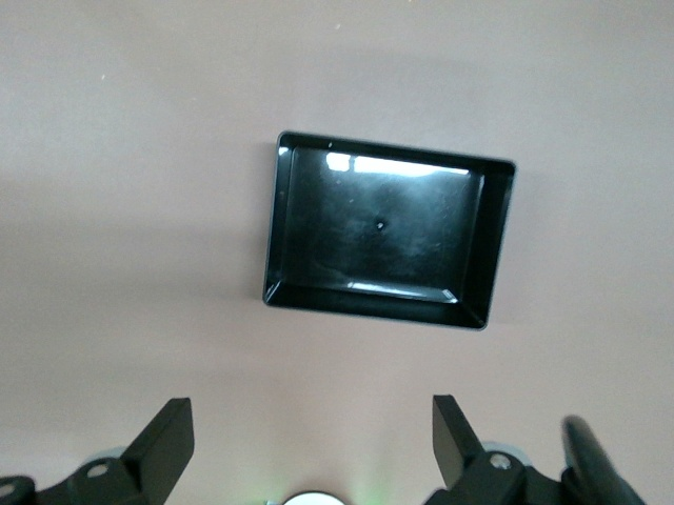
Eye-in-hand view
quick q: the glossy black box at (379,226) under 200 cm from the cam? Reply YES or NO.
YES
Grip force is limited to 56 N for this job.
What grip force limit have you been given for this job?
56 N
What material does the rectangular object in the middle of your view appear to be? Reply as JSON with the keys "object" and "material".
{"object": "black tray", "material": "plastic"}
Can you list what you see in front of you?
I see a black rectangular tray on a pale surface, dark gripper parts at the lower left and right, and part of a white rounded object at the bottom edge.
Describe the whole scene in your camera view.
A shiny, dark rectangular container sits slightly tilted on a plain, light surface, with bright reflections inside it. Two dark jaws reach in from the bottom corners, and a bright white rounded shape peeks in between them with a faint green tint nearby.
